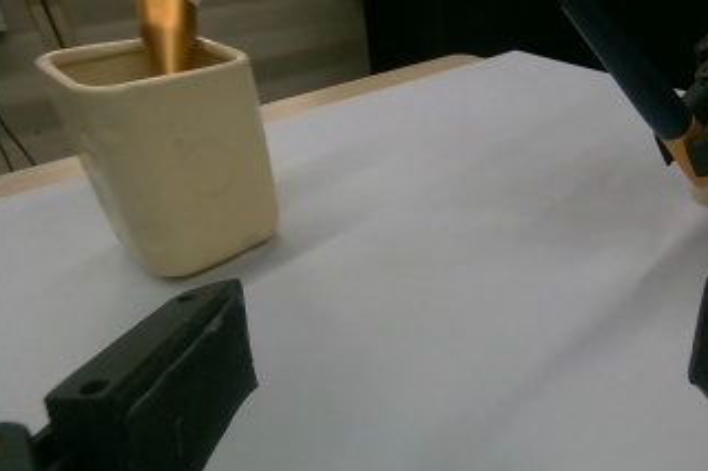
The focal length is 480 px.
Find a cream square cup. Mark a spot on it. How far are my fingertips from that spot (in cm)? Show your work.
Where the fingertips would meet: pixel (464, 297), depth ≈ 11.4 cm
Cream square cup: pixel (167, 135), depth ≈ 22.2 cm
Ahead = object depth - fingertip depth = 22.2 - 11.4 = 10.8 cm
Right of the fingertips ≈ -12.9 cm
Down from the fingertips ≈ -6.8 cm
Distance = sqrt(ahead^2 + right^2 + down^2) = sqrt(10.8^2 + (-12.9)^2 + (-6.8)^2) = 18.1 cm
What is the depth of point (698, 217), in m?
0.333
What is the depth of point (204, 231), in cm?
25.9
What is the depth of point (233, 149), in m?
0.249
